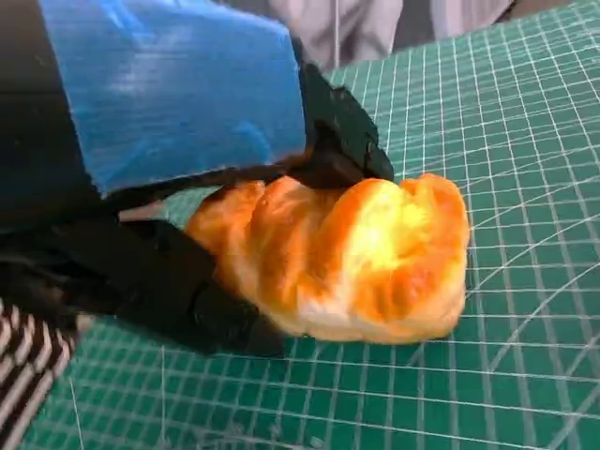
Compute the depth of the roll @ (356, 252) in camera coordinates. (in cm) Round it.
11 cm
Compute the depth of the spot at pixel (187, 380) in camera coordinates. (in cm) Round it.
16 cm
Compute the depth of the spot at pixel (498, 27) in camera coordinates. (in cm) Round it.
24 cm
